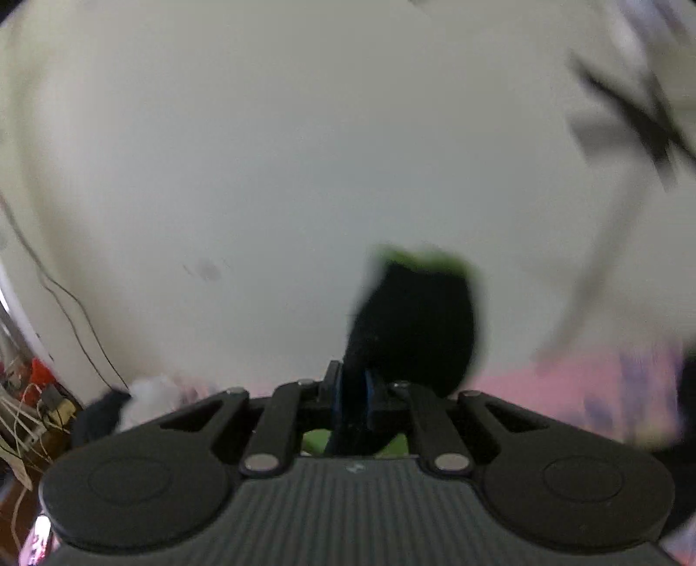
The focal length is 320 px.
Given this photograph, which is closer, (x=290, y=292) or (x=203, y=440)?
(x=203, y=440)

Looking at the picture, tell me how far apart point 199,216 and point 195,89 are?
0.522 ft

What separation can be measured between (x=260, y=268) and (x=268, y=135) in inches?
6.42

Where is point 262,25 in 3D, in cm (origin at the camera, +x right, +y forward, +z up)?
(-8.9, 22.3, 25.8)

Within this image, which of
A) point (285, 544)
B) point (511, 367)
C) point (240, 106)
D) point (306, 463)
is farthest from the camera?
point (511, 367)

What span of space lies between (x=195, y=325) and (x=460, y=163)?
0.459 meters

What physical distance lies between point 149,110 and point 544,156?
44.6cm

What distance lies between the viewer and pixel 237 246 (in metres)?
0.378

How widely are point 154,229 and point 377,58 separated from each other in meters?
0.375

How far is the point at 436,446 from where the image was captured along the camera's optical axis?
6.3 cm

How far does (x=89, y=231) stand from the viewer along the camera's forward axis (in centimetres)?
46.8

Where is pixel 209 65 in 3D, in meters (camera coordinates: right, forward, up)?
(-0.157, 0.258, 0.245)

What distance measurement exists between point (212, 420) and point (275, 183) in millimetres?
293

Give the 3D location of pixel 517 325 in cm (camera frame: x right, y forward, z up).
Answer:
(18.3, 34.0, -3.5)

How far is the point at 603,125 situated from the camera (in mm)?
193

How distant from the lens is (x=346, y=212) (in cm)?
31.9

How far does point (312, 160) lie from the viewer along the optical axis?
295mm

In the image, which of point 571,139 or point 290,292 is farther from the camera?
point 290,292

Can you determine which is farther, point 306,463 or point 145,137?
point 145,137

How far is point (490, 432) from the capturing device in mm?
67

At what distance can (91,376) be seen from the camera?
2.352ft

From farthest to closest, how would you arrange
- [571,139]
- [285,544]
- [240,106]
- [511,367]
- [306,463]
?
[511,367] → [240,106] → [571,139] → [306,463] → [285,544]

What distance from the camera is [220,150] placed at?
31.4 centimetres
